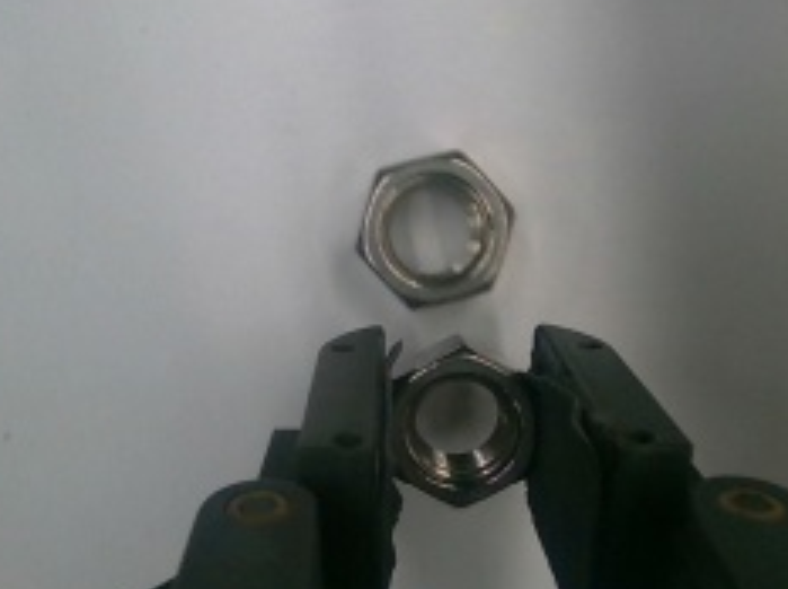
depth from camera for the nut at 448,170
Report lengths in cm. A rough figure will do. I'd say 11cm.
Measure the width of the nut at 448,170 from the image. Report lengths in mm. It measures about 23mm.
